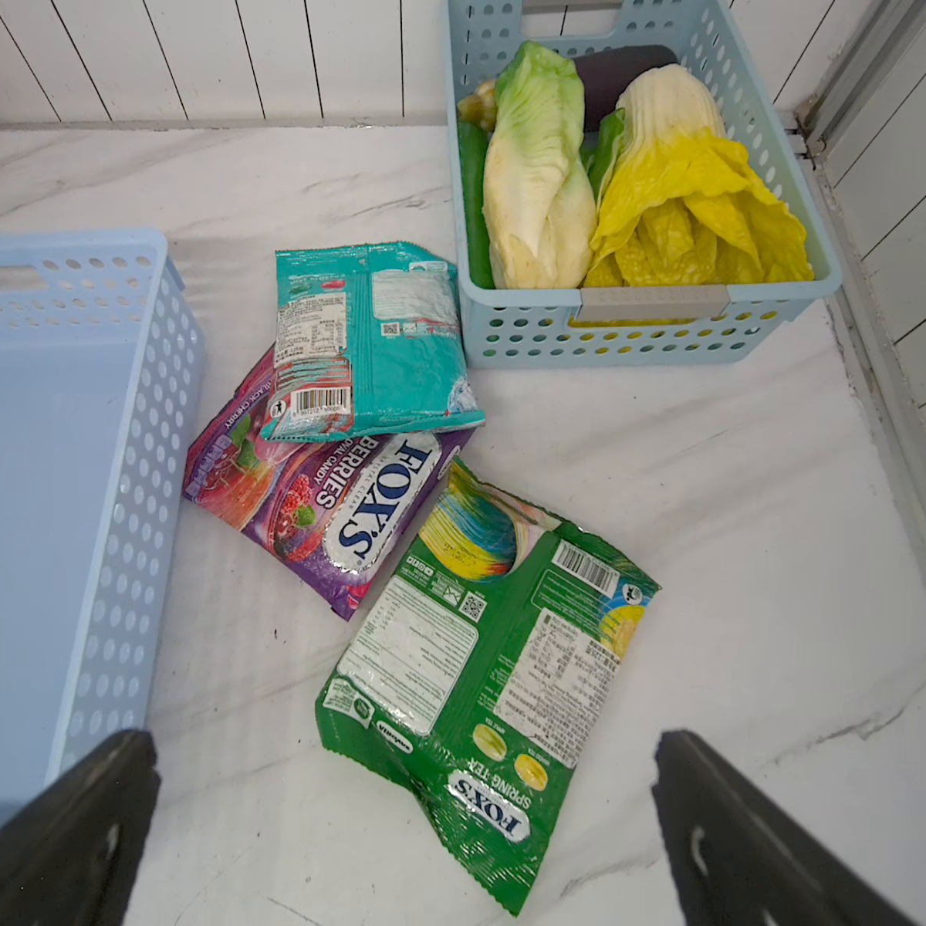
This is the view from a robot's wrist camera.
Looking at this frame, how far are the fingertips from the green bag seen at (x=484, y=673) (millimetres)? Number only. 192
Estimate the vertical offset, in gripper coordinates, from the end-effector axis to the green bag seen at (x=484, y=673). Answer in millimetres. down by 127
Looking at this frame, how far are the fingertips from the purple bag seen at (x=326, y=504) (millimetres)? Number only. 220
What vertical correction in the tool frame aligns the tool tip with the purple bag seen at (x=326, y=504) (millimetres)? down by 70
